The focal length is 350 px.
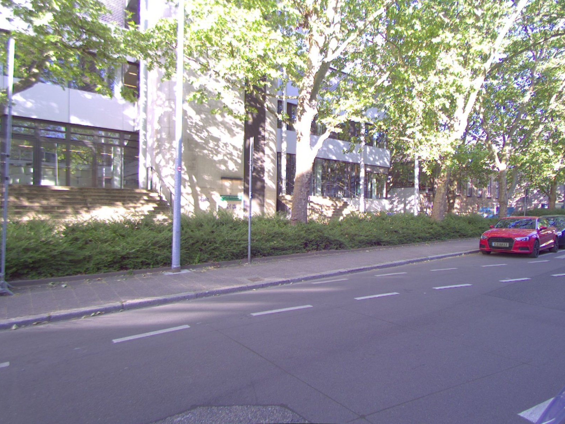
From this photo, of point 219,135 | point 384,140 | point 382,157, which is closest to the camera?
point 219,135

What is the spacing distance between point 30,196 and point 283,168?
12.6m

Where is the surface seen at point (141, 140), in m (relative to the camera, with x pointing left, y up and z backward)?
(6.53, 3.21, -16.49)

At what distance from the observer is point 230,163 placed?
18135mm

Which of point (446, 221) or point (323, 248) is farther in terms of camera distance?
point (446, 221)

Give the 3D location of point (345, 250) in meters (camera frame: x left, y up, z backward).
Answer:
(-2.13, -1.25, -11.75)

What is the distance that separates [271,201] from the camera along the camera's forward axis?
19842 millimetres

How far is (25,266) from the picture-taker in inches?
265

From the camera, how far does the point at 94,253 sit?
7.57 meters

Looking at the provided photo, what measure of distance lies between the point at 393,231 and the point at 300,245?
208 inches

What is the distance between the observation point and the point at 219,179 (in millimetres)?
17771

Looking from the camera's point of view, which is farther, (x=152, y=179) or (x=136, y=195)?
(x=152, y=179)

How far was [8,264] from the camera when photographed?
653 centimetres

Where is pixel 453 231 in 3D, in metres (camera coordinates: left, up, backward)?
(-8.10, -0.91, -16.25)

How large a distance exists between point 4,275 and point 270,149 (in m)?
14.5

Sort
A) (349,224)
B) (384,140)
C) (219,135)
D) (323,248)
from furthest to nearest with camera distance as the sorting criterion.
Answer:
1. (384,140)
2. (219,135)
3. (349,224)
4. (323,248)

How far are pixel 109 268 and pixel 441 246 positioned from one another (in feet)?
38.7

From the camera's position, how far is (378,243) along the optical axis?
1338cm

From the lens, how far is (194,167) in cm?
1698

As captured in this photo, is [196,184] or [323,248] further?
[196,184]

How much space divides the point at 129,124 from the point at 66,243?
13985mm

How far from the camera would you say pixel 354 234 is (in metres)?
12.6

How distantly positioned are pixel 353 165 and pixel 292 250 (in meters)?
27.8
